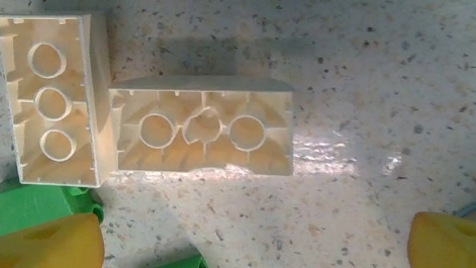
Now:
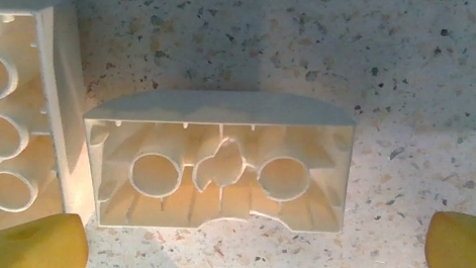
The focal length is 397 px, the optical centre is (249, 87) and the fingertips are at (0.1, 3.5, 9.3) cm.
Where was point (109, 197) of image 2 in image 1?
[125, 150]
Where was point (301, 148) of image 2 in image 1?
[259, 111]
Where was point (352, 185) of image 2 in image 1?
[311, 151]
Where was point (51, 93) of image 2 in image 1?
[87, 71]
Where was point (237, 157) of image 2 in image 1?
[216, 121]
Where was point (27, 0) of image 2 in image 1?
[74, 11]
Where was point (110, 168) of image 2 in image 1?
[126, 129]
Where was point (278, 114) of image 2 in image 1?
[243, 86]
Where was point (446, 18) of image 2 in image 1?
[370, 19]
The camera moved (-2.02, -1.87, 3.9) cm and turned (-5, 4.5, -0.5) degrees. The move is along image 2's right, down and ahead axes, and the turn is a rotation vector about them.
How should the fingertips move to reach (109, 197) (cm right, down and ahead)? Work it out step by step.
Match in image 1: (125, 150)
Lens distortion: small
Without the rotation = (125, 150) rotated by (5, -4.5, 0.5) degrees = (91, 115)
Parallax in y = 115 - 197 = -82 px
Pixels from centre = 115 - 87 = 28 px
Depth = (focal length * move down - pixels from centre * move ahead) / parallax = (397 * (-1.87) - 28 * 3.9) / (-82) = (-742.39 - 109.2) / (-82) = -851.59 / (-82) = 10.4 cm
Right of the camera = (x - centre x) * depth / focal length = (109 - 249) * 10.4 / 397 = -3.7 cm
Down from the camera = (y - centre y) * depth / focal length = (197 - 87) * 10.4 / 397 = 2.9 cm
From the fingertips = (right, down, depth) - fingertips = (-3.7, 2.9, 10.4) - (0.1, 3.5, 9.3) = (-3.8, -0.6, 1.1) cm
Between the fingers? maybe
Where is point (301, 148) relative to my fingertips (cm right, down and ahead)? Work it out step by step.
Match in image 1: (259, 111)
Lens distortion: small
Without the rotation = (259, 111) rotated by (5, -4.5, 0.5) degrees = (228, 76)
Parallax in x = 228 - 301 = -73 px
Pixels from centre = 228 - 249 = -21 px
Depth = (focal length * move right - pixels from centre * move ahead) / parallax = (397 * (-2.02) - (-21) * 3.9) / (-73) = (-801.94 - (-81.9)) / (-73) = -720.04 / (-73) = 9.9 cm
Right of the camera = (x - centre x) * depth / focal length = (301 - 249) * 9.9 / 397 = 1.3 cm
Down from the camera = (y - centre y) * depth / focal length = (148 - 87) * 9.9 / 397 = 1.5 cm
From the fingertips = (right, down, depth) - fingertips = (1.3, 1.5, 9.9) - (0.1, 3.5, 9.3) = (1.2, -2.0, 0.6) cm
Between the fingers? maybe
